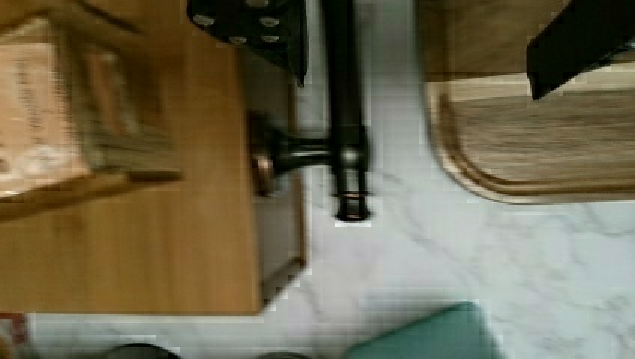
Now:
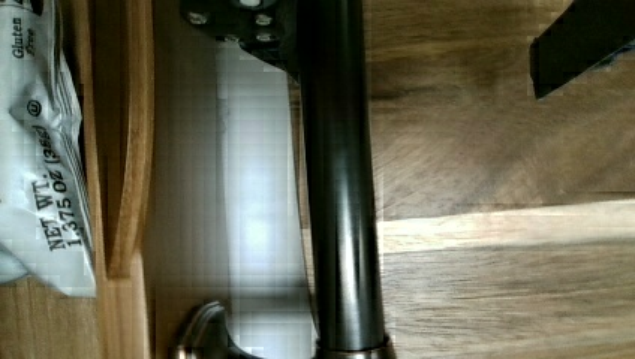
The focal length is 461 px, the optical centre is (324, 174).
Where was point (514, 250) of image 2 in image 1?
[575, 96]
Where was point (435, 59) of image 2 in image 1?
out of view
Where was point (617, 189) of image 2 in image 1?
out of view
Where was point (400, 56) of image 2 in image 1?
out of view
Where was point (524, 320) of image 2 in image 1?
[580, 143]
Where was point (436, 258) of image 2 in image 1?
[519, 101]
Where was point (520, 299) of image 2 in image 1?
[578, 129]
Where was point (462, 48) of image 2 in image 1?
out of view
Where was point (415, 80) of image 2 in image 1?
out of view
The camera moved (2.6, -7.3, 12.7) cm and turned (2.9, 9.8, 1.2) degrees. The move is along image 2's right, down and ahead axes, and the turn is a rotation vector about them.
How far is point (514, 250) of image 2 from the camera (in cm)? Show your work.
Match in image 1: (575, 96)
Lens distortion: small
Corrected for the turn = (575, 96) rotated by (-2.9, -9.8, -1.2) degrees = (478, 121)
Shift in y = 121 - 250 = -129 px
Pixels from centre = 121 - 174 = -53 px
Depth = (focal length * move down - pixels from centre * move ahead) / shift = (461 * (-7.3) - (-53) * 12.7) / (-129) = (-3365.3 - (-673.1)) / (-129) = -2692.2 / (-129) = 20.9 cm
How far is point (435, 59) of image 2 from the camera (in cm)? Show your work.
Match in image 1: out of view, so can't triangulate
Depth: about 21.0 cm
